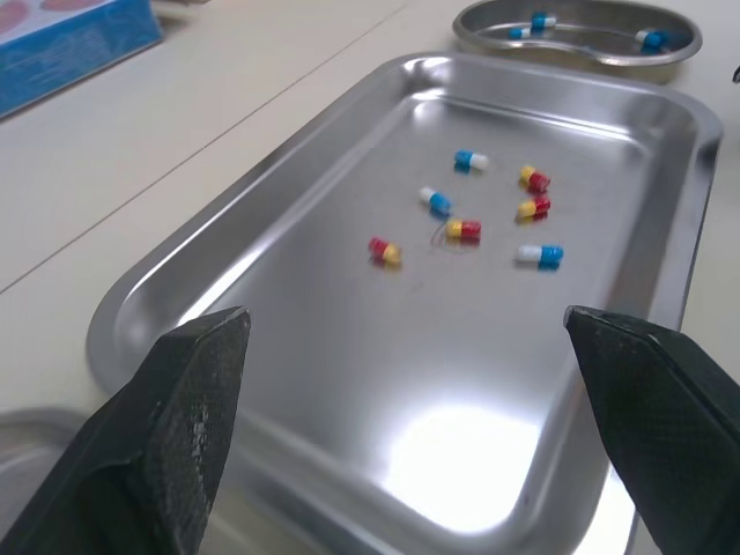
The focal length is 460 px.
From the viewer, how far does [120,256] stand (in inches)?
9.34

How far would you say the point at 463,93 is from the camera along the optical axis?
32.7cm

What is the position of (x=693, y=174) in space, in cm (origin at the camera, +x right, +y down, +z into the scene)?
(15.5, -4.9, 22.0)

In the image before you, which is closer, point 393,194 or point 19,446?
point 19,446

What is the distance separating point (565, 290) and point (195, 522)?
183 mm

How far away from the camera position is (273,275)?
0.737 feet

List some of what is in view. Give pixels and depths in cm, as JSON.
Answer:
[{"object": "red-yellow capsule", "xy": [386, 251], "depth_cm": 22.5}, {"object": "blue-white capsule", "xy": [541, 253], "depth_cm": 21.7}]

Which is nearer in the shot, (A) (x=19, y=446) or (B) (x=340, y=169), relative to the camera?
(A) (x=19, y=446)

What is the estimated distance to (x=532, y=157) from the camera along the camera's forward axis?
0.276 metres

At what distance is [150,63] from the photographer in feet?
1.351

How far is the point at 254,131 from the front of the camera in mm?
316

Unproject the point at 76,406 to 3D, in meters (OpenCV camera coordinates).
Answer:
(-0.117, 0.052, 0.178)

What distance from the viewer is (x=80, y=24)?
37.7 cm

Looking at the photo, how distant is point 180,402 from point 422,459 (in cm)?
11.5

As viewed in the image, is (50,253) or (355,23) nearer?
(50,253)

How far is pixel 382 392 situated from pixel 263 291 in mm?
78

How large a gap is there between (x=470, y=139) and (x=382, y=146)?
0.186 feet

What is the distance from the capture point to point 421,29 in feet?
1.361
